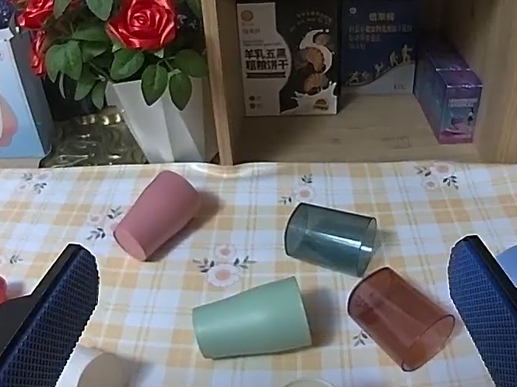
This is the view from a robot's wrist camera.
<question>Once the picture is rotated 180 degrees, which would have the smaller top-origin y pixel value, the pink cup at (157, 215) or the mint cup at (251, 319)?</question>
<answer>The mint cup.</answer>
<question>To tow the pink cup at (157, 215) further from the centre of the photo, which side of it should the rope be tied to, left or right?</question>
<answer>Left.</answer>
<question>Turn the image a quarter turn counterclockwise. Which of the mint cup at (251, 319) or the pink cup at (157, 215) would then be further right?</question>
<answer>The mint cup.</answer>
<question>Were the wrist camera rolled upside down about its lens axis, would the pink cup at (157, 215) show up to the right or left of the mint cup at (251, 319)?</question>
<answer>Right.</answer>
